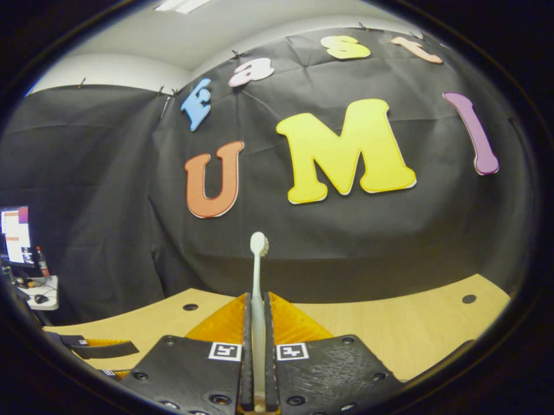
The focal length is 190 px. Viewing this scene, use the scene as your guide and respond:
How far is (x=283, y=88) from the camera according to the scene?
55.3 centimetres

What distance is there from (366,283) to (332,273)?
3.95 inches

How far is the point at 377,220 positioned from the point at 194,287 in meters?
0.714

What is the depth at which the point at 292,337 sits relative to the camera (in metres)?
0.073

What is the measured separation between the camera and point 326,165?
469 millimetres

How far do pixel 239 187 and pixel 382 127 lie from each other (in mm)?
487

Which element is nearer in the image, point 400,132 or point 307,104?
point 400,132

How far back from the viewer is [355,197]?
431 millimetres

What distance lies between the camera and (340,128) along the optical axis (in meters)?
0.455

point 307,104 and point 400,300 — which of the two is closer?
point 400,300

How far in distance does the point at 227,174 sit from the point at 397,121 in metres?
0.579

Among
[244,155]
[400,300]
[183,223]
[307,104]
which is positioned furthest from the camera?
[183,223]

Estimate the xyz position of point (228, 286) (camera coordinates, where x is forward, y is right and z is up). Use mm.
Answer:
(556, -158, -303)

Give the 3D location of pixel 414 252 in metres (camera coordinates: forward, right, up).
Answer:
(0.348, 0.339, -0.120)

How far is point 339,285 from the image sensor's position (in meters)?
0.429

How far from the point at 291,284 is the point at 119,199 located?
933 millimetres

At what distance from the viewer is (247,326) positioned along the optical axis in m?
0.084

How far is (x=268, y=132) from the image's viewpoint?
56.4cm

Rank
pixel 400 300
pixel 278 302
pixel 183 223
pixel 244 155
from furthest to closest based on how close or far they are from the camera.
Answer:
pixel 183 223, pixel 244 155, pixel 400 300, pixel 278 302

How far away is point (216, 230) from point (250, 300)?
1.727 feet

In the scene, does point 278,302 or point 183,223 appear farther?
point 183,223

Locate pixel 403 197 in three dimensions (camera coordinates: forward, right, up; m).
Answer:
(0.367, 0.304, 0.028)

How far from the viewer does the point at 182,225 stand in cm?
70.5
